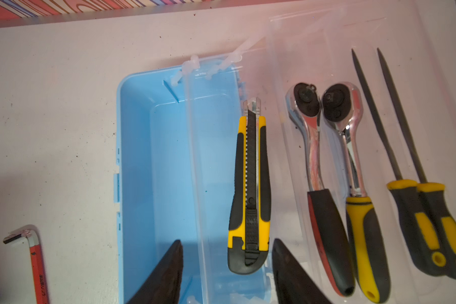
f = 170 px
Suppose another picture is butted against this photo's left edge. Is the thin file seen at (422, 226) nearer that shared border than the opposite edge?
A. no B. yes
A
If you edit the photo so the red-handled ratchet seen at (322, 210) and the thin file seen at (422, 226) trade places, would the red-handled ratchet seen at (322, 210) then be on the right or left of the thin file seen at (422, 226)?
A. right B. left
A
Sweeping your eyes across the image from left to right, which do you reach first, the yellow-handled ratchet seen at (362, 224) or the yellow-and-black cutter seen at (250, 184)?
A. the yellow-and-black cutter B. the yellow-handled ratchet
A
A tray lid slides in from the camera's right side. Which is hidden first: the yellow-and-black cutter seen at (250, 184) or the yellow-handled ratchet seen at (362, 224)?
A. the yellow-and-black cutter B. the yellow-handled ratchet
B
